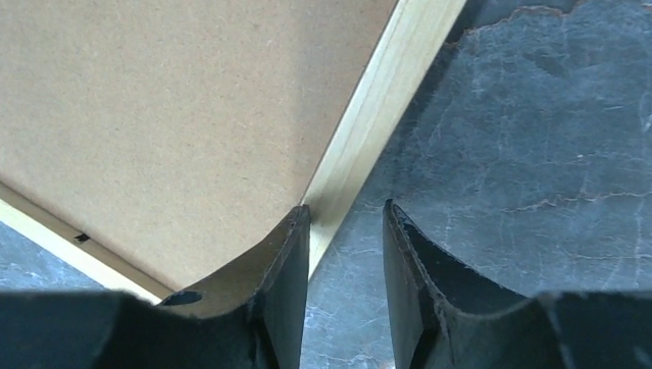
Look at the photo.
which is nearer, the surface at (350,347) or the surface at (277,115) The surface at (277,115)
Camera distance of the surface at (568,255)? Around 142mm
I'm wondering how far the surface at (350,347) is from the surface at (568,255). Around 102mm
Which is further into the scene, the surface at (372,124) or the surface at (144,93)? The surface at (144,93)
